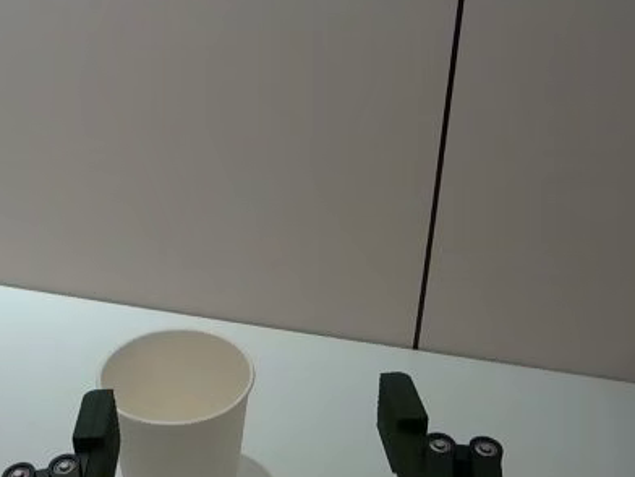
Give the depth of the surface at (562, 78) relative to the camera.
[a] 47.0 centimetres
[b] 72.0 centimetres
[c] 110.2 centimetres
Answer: [a]
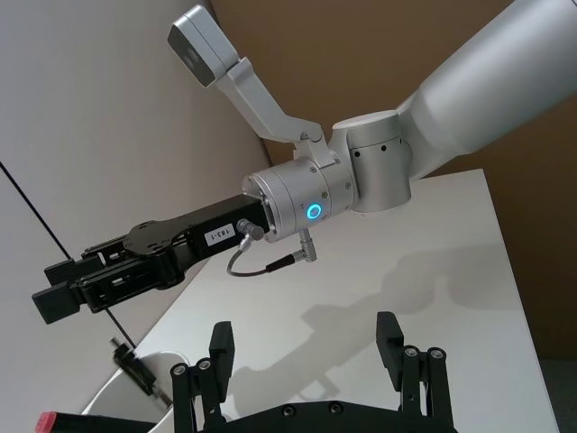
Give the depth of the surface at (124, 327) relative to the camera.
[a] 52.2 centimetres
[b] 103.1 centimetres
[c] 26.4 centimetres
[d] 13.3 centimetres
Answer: [a]
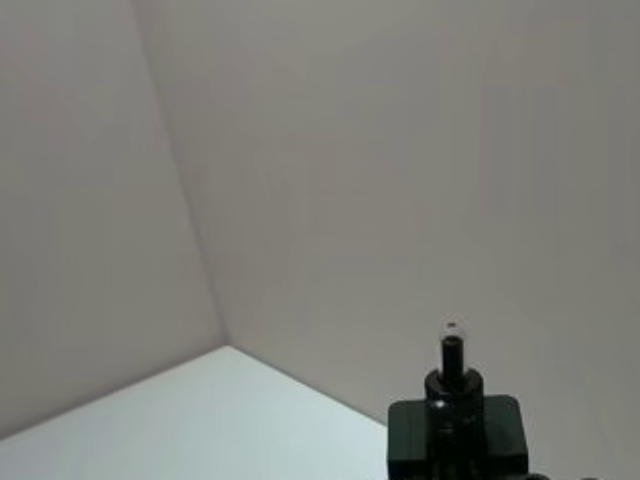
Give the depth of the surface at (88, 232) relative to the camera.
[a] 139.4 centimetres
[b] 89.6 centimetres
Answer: [b]
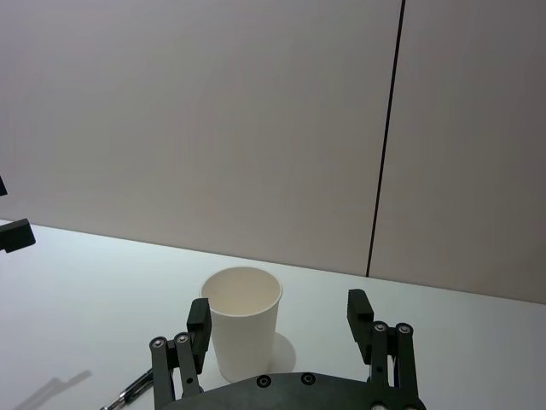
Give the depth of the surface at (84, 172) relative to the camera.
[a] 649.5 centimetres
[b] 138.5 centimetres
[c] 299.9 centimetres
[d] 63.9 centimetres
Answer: [d]
